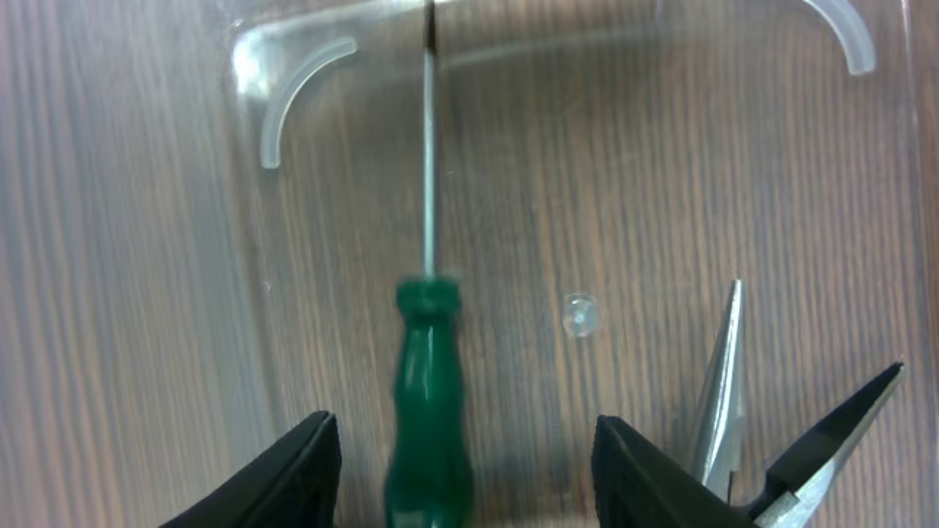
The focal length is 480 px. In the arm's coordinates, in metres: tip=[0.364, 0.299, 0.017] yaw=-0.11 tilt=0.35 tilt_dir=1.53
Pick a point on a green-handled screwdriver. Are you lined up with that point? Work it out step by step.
Green-handled screwdriver: pixel (429, 484)
Where the gripper would land: (467, 391)
Error right in the image ≈ -0.009 m
Error up in the image ≈ -0.020 m
Image right, in the arm's axes = (cos(yaw), sin(yaw)) = (cos(-0.11), sin(-0.11)) = (0.994, -0.110)
Image up, in the arm's axes = (-sin(yaw), cos(yaw)) = (0.110, 0.994)
Move = error right · image right + error up · image up = -0.009 · (0.994, -0.110) + (-0.020) · (0.110, 0.994) = (-0.011, -0.019) m
Target = tip + move = (0.364, 0.299) + (-0.011, -0.019) = (0.353, 0.280) m
Distance to move = √((-0.011)² + (-0.019)²) = 0.022 m
Lined up (within 0.02 m)? 0.022 ≥ 0.02, so no
